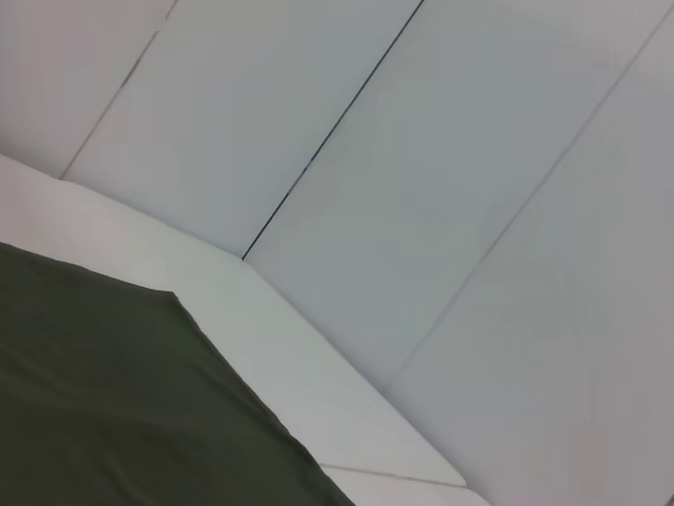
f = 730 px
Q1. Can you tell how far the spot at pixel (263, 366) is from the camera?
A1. Roughly 855 mm

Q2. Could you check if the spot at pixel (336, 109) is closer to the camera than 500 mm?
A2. No

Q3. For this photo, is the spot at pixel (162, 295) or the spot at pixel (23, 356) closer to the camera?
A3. The spot at pixel (23, 356)

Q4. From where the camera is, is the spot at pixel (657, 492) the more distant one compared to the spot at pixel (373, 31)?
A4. No

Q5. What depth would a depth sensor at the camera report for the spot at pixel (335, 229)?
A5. Roughly 1233 mm

